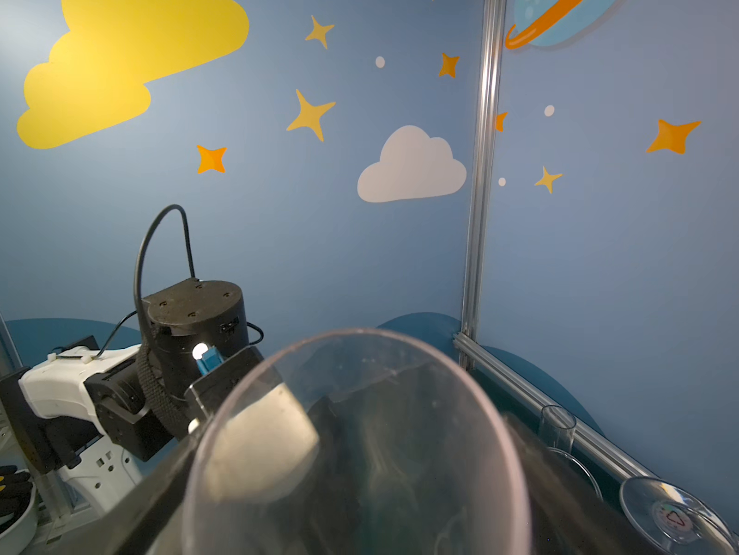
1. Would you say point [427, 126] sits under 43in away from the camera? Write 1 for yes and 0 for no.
1
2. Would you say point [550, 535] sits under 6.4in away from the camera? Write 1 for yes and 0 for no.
1
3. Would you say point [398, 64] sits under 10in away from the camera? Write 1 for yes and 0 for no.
0
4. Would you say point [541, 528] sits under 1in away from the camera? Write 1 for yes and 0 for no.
0
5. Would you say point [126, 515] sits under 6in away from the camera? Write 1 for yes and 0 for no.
1
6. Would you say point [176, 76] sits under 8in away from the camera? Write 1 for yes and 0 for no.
0
